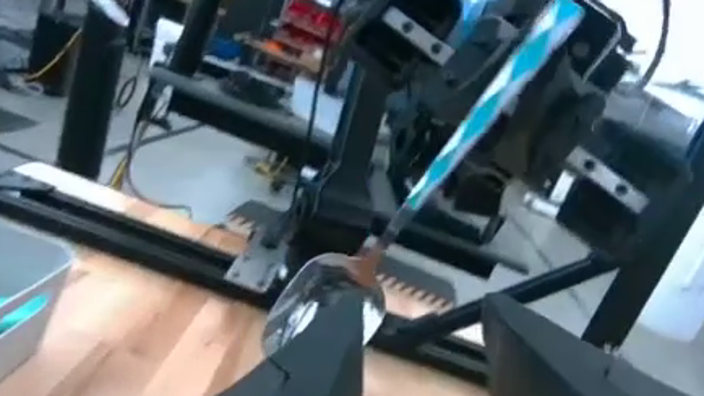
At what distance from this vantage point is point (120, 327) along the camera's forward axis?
19.12 inches

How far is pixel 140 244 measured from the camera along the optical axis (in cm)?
61.4

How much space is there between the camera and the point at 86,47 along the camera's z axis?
67.96 inches

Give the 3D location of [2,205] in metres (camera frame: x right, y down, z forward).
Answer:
(-0.379, 0.009, 0.586)

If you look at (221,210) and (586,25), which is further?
(221,210)

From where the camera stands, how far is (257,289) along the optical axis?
1.979ft

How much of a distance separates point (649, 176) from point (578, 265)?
0.345m

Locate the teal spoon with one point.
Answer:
(412, 197)

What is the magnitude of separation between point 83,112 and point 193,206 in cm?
133.0

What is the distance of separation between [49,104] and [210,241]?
368.9 centimetres

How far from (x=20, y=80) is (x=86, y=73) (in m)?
2.602

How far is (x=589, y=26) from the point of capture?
28.6 cm

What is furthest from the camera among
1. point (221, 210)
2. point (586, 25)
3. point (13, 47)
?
point (13, 47)

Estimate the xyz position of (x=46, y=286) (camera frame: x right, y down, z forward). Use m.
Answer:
(-0.217, 0.063, 0.380)

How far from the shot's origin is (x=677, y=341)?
3867 mm

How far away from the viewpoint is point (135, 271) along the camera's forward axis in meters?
0.582

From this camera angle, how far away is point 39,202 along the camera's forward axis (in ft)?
2.057

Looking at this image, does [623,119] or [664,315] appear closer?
[623,119]
